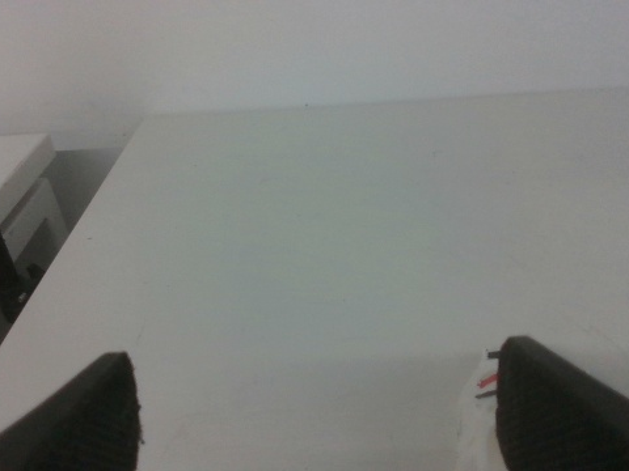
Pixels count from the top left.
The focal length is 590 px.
Operator: Which of the surface at (76, 228) and the shoe located at (480, 406) is the camera farther from?
Robot: the surface at (76, 228)
Operator: Report the depth value at the surface at (47, 186). In mm, please.
Robot: 588mm
Operator: Given 200mm, is the surface at (186, 304) nearer the camera than that? (yes/no)
Robot: no
Operator: Is the surface at (197, 102) less than 900mm from the camera? (yes/no)
Robot: yes
Operator: How much distance separates the camera from the surface at (359, 195)? In mm, please.
Robot: 463mm
Operator: Camera-to-surface at (426, 365) range? In mm, please.
Robot: 309mm
